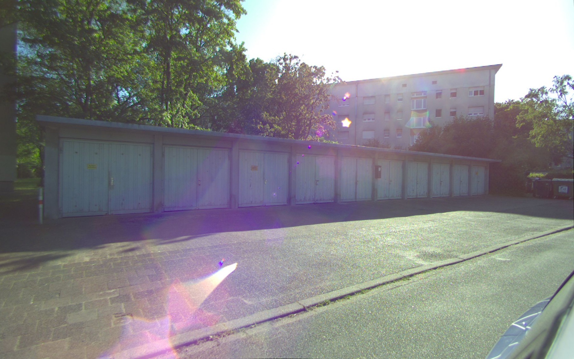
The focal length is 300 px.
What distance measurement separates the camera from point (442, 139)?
25.9m

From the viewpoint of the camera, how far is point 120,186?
959 centimetres

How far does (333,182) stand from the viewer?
1479cm

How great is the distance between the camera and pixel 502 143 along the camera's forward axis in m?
24.1

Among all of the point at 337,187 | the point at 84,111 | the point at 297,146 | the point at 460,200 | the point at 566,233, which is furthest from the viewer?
the point at 460,200

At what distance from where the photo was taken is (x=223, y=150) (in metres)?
11.5

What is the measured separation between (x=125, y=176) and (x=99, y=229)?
9.40 ft

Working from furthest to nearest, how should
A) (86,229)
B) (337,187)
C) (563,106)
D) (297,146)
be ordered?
1. (563,106)
2. (337,187)
3. (297,146)
4. (86,229)

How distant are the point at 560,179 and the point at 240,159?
76.0ft

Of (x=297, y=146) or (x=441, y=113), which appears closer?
(x=297, y=146)

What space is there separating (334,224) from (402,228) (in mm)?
1908

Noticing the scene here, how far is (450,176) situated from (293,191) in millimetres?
13831

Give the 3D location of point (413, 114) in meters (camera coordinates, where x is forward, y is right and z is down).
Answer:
(45.18, 19.79, -8.98)

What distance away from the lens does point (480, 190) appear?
23.7 m

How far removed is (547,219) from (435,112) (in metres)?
36.5

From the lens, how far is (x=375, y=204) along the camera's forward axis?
14.4 m

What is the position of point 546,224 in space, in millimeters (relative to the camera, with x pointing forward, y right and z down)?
(9957, 8823, 1555)

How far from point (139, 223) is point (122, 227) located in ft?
2.08

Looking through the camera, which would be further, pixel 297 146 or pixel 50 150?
pixel 297 146

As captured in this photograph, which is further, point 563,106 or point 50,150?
point 563,106

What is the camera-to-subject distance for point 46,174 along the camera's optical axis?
836 centimetres

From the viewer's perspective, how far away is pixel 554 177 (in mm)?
21235

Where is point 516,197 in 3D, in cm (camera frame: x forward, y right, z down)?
(1979, 1556, 141)
